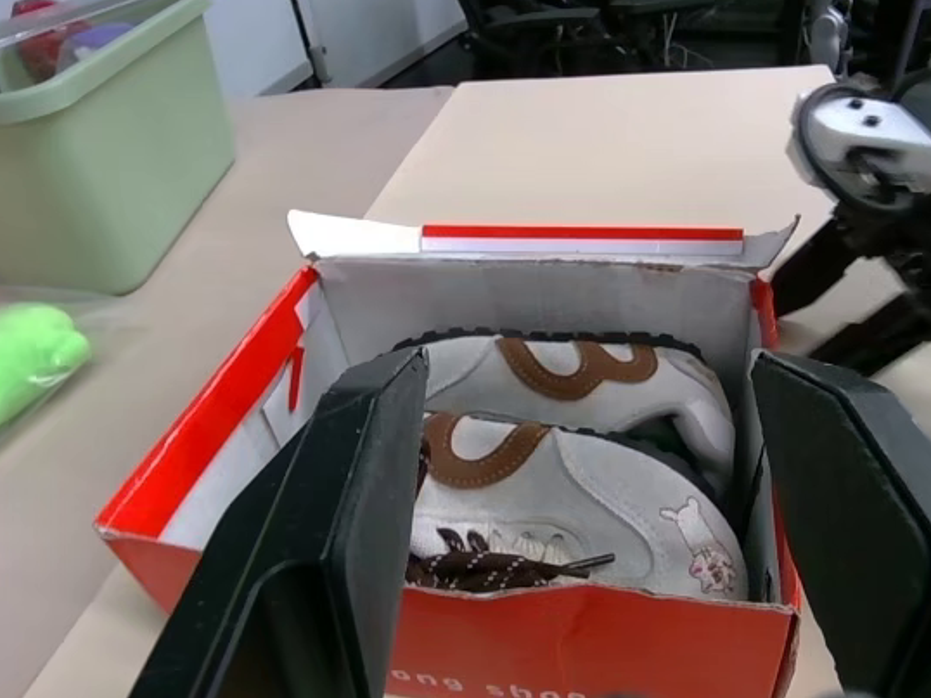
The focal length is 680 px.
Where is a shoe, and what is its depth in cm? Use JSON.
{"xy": [606, 388], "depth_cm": 25.2}
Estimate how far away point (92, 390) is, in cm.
37.7
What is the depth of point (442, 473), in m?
0.219
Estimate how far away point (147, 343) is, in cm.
40.9
